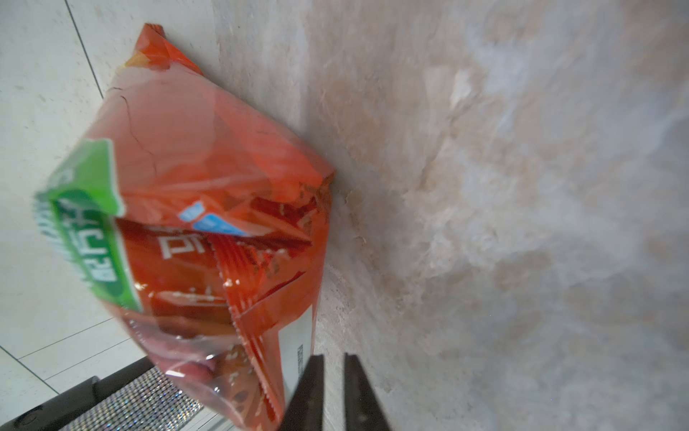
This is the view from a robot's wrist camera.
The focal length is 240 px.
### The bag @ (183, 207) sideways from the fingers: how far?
left by 4.1 centimetres

